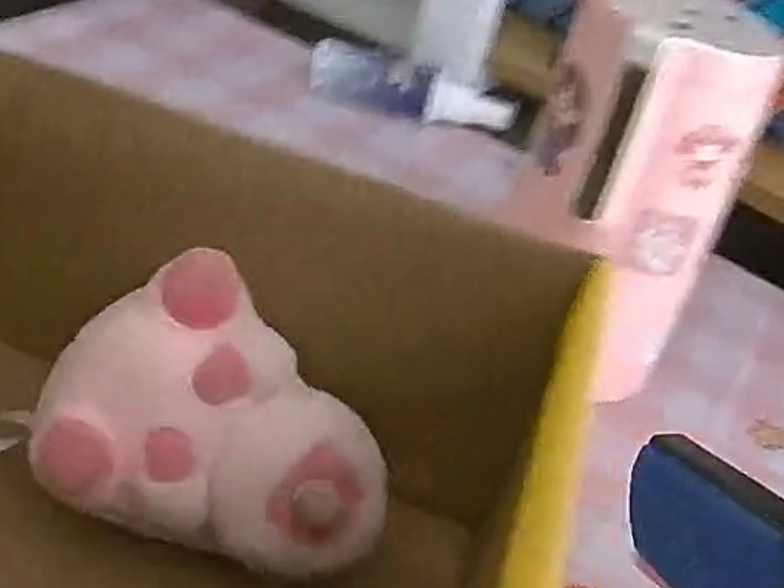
Where should a robot be, left or right of the pink plush toy, to push it away from the side edge of the picture it's nearest?
1. right 2. left
Answer:
2
To approach the pink plush toy, should a gripper at the image's centre head left or right in the picture?
1. right 2. left
Answer:
2
If something struck the pink cylindrical holder seen at (665, 154) on its right as seen in the photo, would the pink cylindrical holder seen at (665, 154) move toward the edge or the middle of the frame?
1. the edge 2. the middle
Answer:
2
